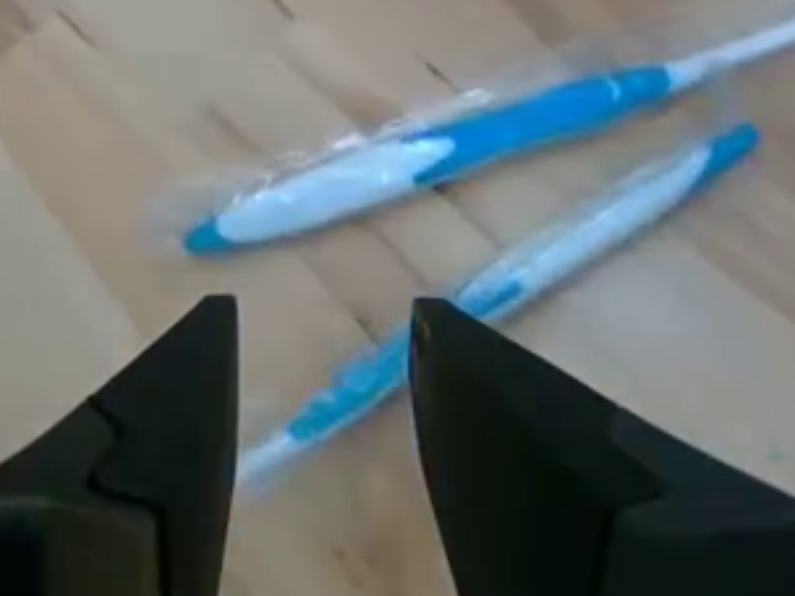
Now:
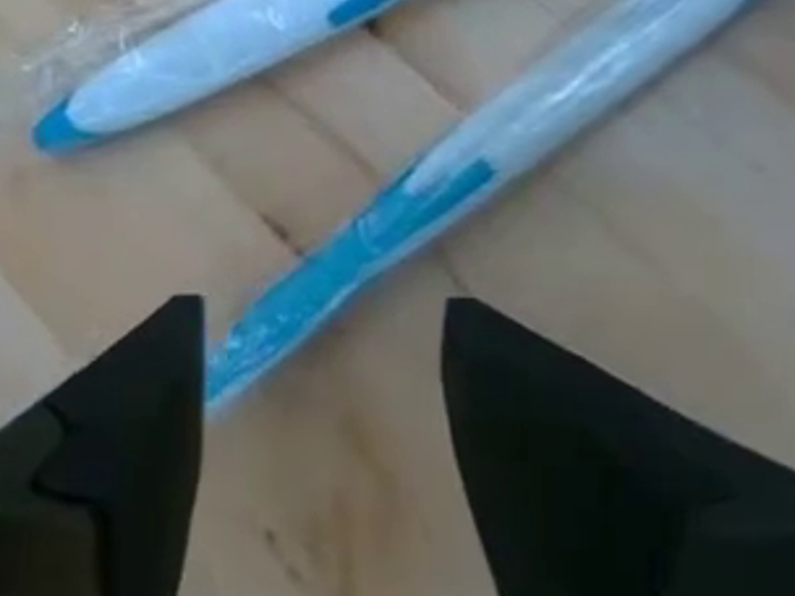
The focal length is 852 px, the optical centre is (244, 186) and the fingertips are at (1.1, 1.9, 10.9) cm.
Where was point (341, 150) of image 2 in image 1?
[409, 270]
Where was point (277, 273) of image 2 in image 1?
[356, 353]
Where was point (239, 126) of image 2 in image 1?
[338, 248]
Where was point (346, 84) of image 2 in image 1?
[418, 226]
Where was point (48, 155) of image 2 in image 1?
[193, 254]
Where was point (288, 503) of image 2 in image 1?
[356, 528]
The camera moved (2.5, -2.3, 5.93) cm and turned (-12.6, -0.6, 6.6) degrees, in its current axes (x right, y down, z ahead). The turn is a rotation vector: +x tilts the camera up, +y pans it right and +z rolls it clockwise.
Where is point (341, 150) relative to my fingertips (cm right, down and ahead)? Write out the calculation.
In image 1: (409, 270)
Lens distortion: small
With the camera's turn undone = (409, 270) rotated by (12.6, 0.6, -6.6) degrees = (417, 62)
Parallax in y = 62 - 150 = -88 px
Pixels from centre = 62 - 186 = -124 px
Depth = (focal length * move down - pixels from centre * move ahead) / parallax = (852 * (-2.3) - (-124) * 5.93) / (-88) = (-1959.6 - (-735.32)) / (-88) = -1224.28 / (-88) = 13.9 cm
Right of the camera = (x - centre x) * depth / focal length = (341 - 244) * 13.9 / 852 = 1.6 cm
Down from the camera = (y - centre y) * depth / focal length = (150 - 186) * 13.9 / 852 = -0.6 cm
From the fingertips = (right, down, depth) - fingertips = (1.6, -0.6, 13.9) - (1.1, 1.9, 10.9) = (0.5, -2.5, 3.0) cm
Is that point where the fingertips would close? no
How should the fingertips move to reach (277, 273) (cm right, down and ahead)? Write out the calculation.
In image 1: (356, 353)
Lens distortion: small
With the camera's turn undone = (356, 353) rotated by (12.6, 0.6, -6.6) degrees = (371, 150)
Parallax in y = 150 - 273 = -123 px
Pixels from centre = 150 - 186 = -36 px
Depth = (focal length * move down - pixels from centre * move ahead) / parallax = (852 * (-2.3) - (-36) * 5.93) / (-123) = (-1959.6 - (-213.48)) / (-123) = -1746.12 / (-123) = 14.2 cm
Right of the camera = (x - centre x) * depth / focal length = (277 - 244) * 14.2 / 852 = 0.5 cm
Down from the camera = (y - centre y) * depth / focal length = (273 - 186) * 14.2 / 852 = 1.4 cm
From the fingertips = (right, down, depth) - fingertips = (0.5, 1.4, 14.2) - (1.1, 1.9, 10.9) = (-0.6, -0.5, 3.3) cm
Is that point where the fingertips would close? no
